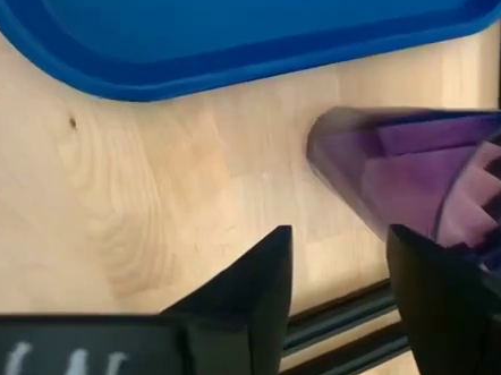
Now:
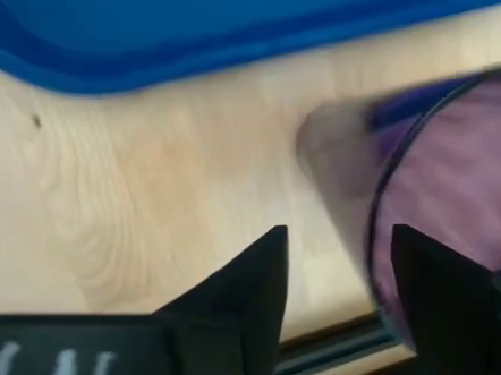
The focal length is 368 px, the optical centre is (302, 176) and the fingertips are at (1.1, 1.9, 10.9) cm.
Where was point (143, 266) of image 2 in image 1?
[168, 257]
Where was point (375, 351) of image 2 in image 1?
[370, 319]
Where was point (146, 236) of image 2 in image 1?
[172, 229]
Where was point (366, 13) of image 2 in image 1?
[371, 37]
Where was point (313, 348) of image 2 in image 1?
[315, 321]
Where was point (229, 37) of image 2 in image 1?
[255, 51]
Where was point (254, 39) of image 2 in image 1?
[273, 54]
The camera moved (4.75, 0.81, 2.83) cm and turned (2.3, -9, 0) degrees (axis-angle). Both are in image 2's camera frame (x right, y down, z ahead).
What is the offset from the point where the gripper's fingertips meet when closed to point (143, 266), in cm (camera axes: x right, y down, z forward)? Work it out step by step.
Same point in image 1: (168, 257)
Lens distortion: small
With the camera's turn undone = (168, 257) rotated by (-2.3, 9, 0) degrees = (229, 269)
Parallax in x = 229 - 143 = 86 px
Pixels from centre = 229 - 302 = -73 px
Depth = (focal length * move right - pixels from centre * move ahead) / parallax = (368 * 4.75 - (-73) * 2.83) / 86 = (1748 - (-206.59)) / 86 = 1954.59 / 86 = 22.7 cm
Right of the camera = (x - centre x) * depth / focal length = (143 - 302) * 22.7 / 368 = -9.8 cm
Down from the camera = (y - centre y) * depth / focal length = (266 - 176) * 22.7 / 368 = 5.6 cm
Offset = (right, down, depth) - fingertips = (-9.8, 5.6, 22.7) - (1.1, 1.9, 10.9) = (-10.9, 3.7, 11.8) cm
Would the fingertips close on that exact spot? no
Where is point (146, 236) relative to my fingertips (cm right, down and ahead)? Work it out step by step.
Same point in image 1: (172, 229)
Lens distortion: small
With the camera's turn undone = (172, 229) rotated by (-2.3, 9, 0) degrees = (233, 242)
Parallax in x = 233 - 146 = 87 px
Pixels from centre = 233 - 302 = -69 px
Depth = (focal length * move right - pixels from centre * move ahead) / parallax = (368 * 4.75 - (-69) * 2.83) / 87 = (1748 - (-195.27)) / 87 = 1943.27 / 87 = 22.3 cm
Right of the camera = (x - centre x) * depth / focal length = (146 - 302) * 22.3 / 368 = -9.5 cm
Down from the camera = (y - centre y) * depth / focal length = (236 - 176) * 22.3 / 368 = 3.6 cm
Offset = (right, down, depth) - fingertips = (-9.5, 3.6, 22.3) - (1.1, 1.9, 10.9) = (-10.6, 1.7, 11.4) cm
Would the fingertips close on that exact spot? no
